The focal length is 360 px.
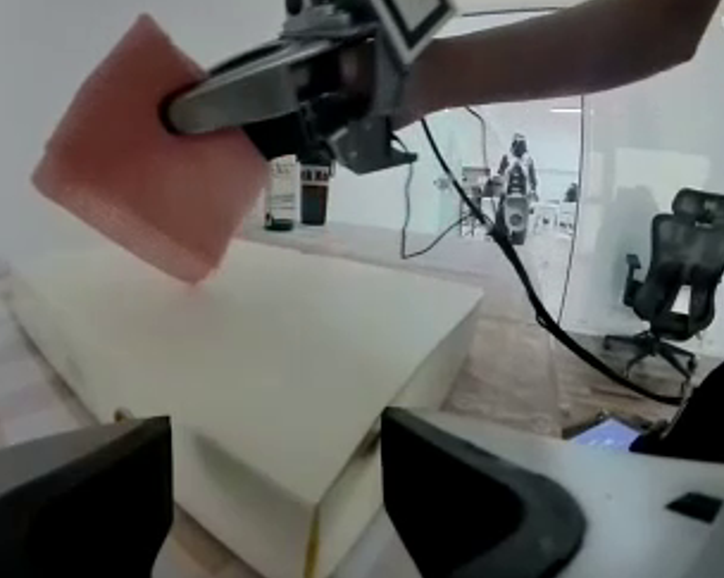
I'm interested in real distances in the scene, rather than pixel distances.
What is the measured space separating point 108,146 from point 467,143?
9.919 ft

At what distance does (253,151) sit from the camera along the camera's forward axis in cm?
20.9

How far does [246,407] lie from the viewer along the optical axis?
11.1 cm

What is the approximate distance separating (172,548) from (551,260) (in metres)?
3.048

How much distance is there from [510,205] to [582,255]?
2.229 feet

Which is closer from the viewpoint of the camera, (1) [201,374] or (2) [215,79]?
(1) [201,374]

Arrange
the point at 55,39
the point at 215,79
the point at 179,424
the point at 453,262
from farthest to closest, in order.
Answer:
the point at 453,262, the point at 55,39, the point at 215,79, the point at 179,424

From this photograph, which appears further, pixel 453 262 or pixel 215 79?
pixel 453 262

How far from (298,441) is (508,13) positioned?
10.089 feet

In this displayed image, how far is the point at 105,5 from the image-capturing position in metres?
0.384

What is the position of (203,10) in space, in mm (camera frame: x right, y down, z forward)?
(-305, -575, 554)

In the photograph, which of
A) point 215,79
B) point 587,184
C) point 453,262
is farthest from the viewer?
point 587,184

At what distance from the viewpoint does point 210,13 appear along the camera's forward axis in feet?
1.869

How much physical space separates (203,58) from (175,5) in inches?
4.85

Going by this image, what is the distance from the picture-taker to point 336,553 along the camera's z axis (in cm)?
11.7

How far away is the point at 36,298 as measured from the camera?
0.182 meters

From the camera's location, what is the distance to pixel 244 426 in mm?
105

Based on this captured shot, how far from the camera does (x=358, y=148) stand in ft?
0.744

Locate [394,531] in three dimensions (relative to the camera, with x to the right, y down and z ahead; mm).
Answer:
(17, 105, 147)

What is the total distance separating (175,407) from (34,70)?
0.592 meters

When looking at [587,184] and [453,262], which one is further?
[587,184]

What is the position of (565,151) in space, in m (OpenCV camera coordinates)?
(1.614, -1.004, 2.574)

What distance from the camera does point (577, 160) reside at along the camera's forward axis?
2525 mm
